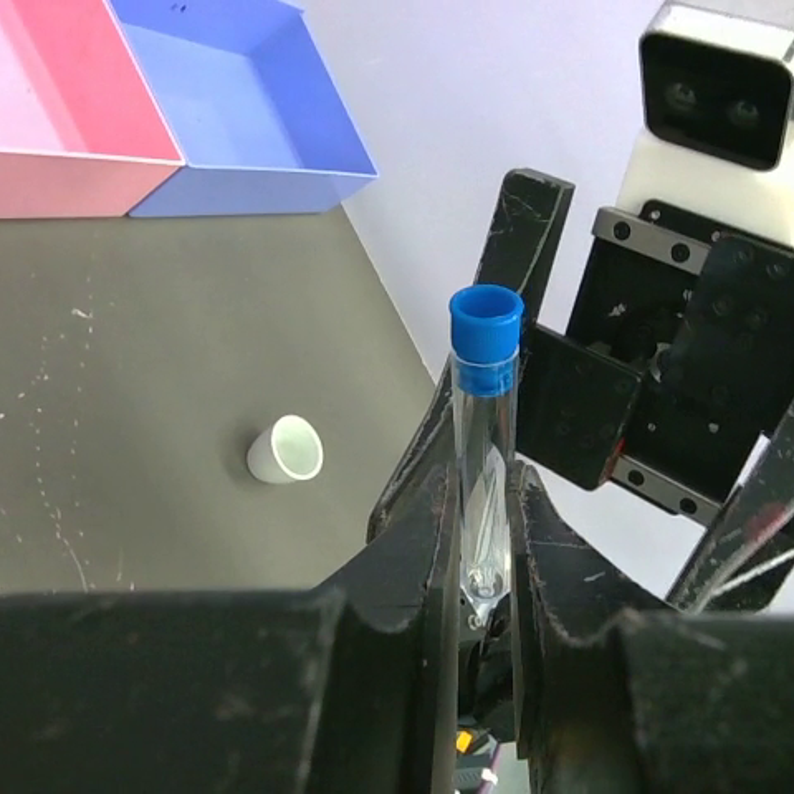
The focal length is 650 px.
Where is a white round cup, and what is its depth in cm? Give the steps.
Position in the image: (283, 455)
Endpoints: (263, 480), (313, 429)
Size in pixels = sqrt((313 - 263)^2 + (480 - 429)^2) = 71 px
Physical size: about 4.9 cm
Distance from the camera = focal length * physical size / size in pixels = 650 * 4.9 / 71 = 44.9 cm
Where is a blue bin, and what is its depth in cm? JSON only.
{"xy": [253, 111], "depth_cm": 58.8}
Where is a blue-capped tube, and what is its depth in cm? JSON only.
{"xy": [485, 310], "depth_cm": 11.4}
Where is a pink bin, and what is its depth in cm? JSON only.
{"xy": [55, 131], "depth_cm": 40.7}
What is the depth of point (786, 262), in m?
0.170
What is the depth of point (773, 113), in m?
0.159
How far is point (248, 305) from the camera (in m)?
0.503
